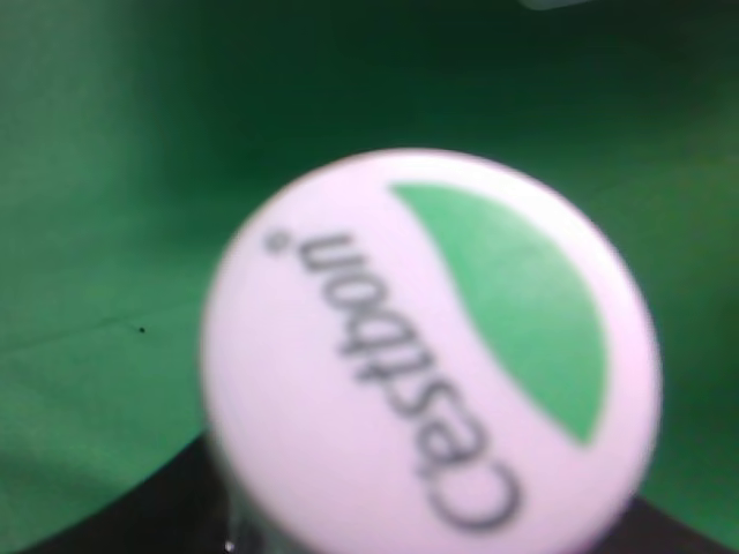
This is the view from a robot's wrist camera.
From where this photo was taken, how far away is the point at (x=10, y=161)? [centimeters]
40.6 centimeters
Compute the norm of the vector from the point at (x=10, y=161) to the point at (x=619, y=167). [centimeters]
42.2 centimeters
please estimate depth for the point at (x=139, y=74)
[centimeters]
42.8 centimeters
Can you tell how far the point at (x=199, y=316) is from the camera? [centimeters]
35.7 centimeters
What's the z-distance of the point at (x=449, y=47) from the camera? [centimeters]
42.6 centimeters
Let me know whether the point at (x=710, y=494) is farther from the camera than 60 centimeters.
nope
